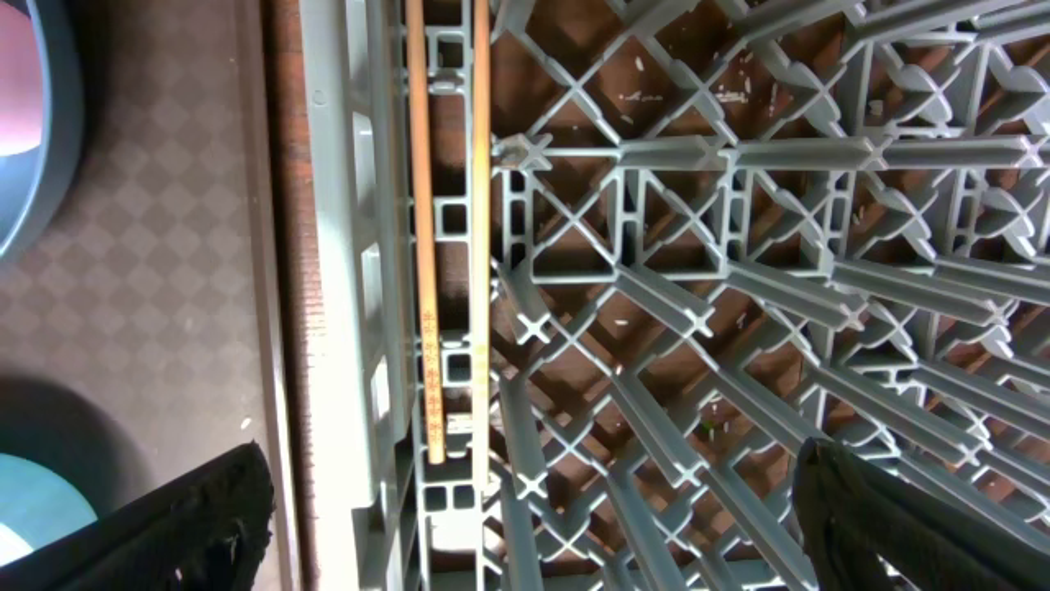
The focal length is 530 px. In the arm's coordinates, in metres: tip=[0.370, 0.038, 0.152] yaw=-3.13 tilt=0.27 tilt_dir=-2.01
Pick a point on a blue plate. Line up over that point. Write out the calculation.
Blue plate: pixel (38, 171)
Where the gripper would land: (483, 314)
Error right in the picture ≈ -0.148 m
Error up in the picture ≈ 0.058 m
Picture right, in the arm's axes = (cos(yaw), sin(yaw)) = (cos(-3.13), sin(-3.13)) = (-1.000, -0.012)
Picture up, in the arm's axes = (-sin(yaw), cos(yaw)) = (0.012, -1.000)
Move = error right · picture right + error up · picture up = -0.148 · (-1.000, -0.012) + 0.058 · (0.012, -1.000) = (0.149, -0.056) m
Goal = tip + move = (0.370, 0.038) + (0.149, -0.056) = (0.519, -0.018) m
Distance to move = √(0.149² + (-0.056)²) = 0.159 m
Already lined up (within 0.02 m)? 0.159 ≥ 0.02, so no
